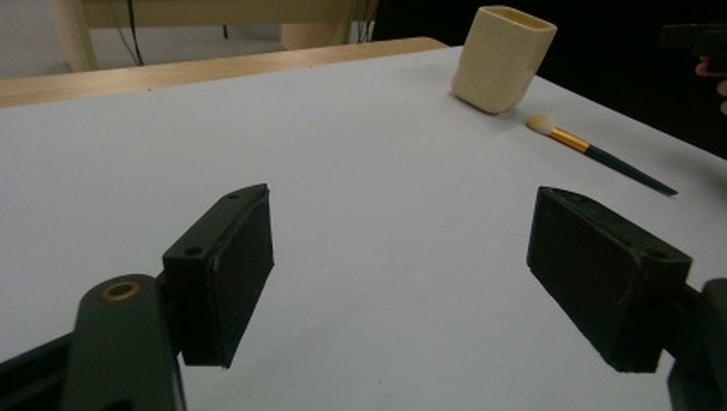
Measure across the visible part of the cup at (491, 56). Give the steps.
True size ≈ 9.1 cm
Opposite edges: (465, 46), (533, 73)
Size in pixels = √((533 - 465)² + (73 - 46)²) = 73 px
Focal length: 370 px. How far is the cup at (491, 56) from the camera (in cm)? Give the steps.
Distance from the camera = focal length × true size / size in pixels = 370 × 9.1 / 73 = 46.1 cm
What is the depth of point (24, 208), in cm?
23.3
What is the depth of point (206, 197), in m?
0.273
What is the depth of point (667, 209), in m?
0.390
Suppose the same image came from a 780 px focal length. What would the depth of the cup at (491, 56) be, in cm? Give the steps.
Distance from the camera = focal length × true size / size in pixels = 780 × 9.1 / 73 = 97.2 cm
